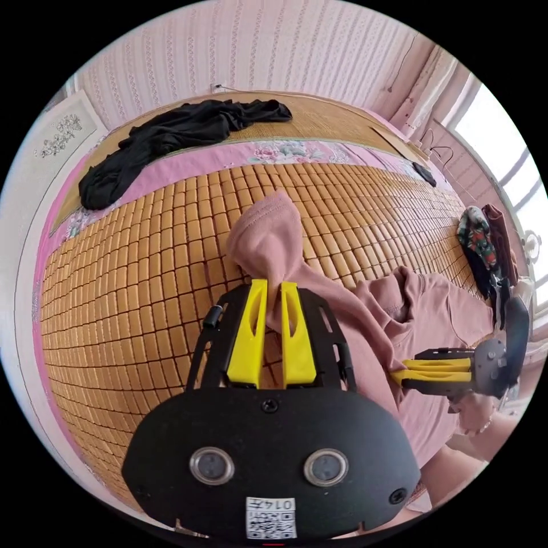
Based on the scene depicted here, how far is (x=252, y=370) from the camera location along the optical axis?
62 mm

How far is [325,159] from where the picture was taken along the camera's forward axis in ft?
1.07

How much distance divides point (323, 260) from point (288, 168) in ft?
0.72

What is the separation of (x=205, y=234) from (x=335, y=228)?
214 millimetres

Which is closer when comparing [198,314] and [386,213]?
[198,314]

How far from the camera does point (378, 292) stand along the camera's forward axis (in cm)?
21.1

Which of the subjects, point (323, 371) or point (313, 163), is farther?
point (313, 163)

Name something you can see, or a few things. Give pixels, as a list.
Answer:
- striped wall (256, 44)
- cuff (265, 220)
- black garment (170, 132)

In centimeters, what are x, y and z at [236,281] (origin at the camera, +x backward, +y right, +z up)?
(-20.8, -5.4, -0.2)

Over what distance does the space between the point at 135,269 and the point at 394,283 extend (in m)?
0.41

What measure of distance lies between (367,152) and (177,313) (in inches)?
26.40

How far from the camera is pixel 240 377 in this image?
60 millimetres

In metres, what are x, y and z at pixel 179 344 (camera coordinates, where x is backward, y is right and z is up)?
(-0.175, -0.126, -0.084)

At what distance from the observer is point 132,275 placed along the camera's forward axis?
19.0cm

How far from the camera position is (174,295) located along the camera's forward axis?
192 mm

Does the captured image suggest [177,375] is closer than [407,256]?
Yes

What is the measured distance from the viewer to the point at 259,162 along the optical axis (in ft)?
0.95

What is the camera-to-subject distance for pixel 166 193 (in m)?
0.24
